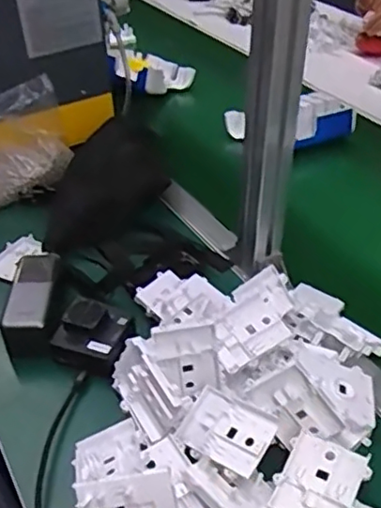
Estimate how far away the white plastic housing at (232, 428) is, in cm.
55.1
